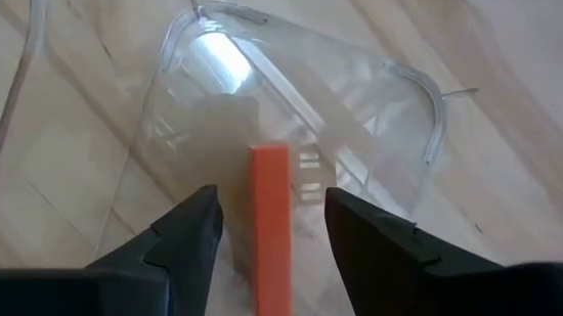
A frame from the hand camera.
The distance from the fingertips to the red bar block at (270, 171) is 32 mm.
